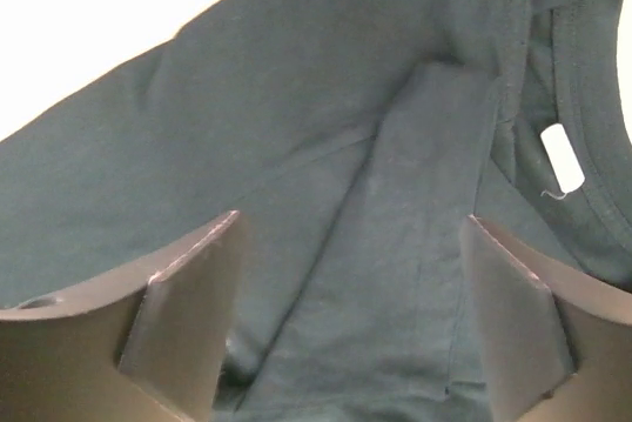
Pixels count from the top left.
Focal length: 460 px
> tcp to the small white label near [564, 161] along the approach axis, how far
About 6.0 centimetres
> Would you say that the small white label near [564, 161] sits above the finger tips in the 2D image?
Yes
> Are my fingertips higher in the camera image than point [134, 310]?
Yes
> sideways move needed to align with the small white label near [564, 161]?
Right by 10.0 centimetres
